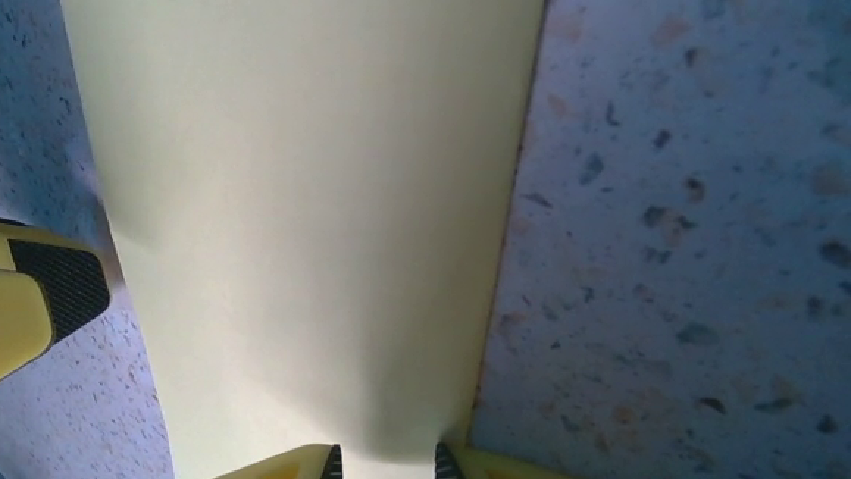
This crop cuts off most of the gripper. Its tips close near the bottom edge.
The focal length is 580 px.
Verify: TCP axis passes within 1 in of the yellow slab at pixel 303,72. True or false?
false
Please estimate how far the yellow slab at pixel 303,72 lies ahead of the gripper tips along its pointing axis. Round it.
2 cm
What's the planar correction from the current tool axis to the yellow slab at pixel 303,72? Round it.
left: 1 cm and up: 6 cm
